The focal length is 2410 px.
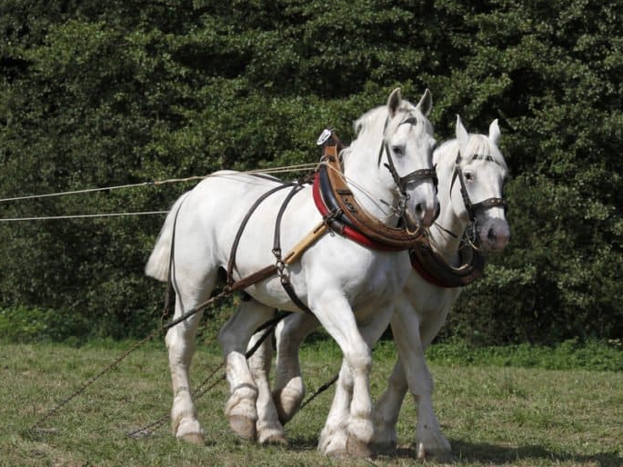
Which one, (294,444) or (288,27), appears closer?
(294,444)

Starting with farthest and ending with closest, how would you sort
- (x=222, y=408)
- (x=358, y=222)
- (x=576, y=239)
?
1. (x=576, y=239)
2. (x=222, y=408)
3. (x=358, y=222)

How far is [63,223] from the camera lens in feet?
129

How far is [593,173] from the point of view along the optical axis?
3693 cm

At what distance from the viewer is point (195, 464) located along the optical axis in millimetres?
13554

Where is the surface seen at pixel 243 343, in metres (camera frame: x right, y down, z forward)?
(-0.46, 0.74, 16.17)

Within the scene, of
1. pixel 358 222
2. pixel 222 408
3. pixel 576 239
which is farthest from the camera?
pixel 576 239

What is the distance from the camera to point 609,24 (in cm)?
3811

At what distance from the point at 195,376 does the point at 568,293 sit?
1118 centimetres

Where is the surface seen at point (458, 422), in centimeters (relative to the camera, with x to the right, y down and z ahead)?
(119, 153, 1946)

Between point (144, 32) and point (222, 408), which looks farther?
point (144, 32)

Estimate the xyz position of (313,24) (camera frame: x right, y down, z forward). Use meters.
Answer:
(0.03, -3.46, 39.91)

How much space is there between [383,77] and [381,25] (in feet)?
3.83

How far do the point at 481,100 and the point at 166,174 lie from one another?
18.5 ft

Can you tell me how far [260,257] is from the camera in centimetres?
1531

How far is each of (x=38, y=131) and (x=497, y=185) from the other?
28160mm

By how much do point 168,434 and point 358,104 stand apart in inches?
851

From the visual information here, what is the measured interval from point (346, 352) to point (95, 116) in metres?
29.2

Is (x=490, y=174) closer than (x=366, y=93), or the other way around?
(x=490, y=174)

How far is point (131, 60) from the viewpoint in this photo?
139 feet

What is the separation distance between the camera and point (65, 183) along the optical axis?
4152 cm

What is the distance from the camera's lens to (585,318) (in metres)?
36.5

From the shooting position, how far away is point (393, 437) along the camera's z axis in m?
16.1
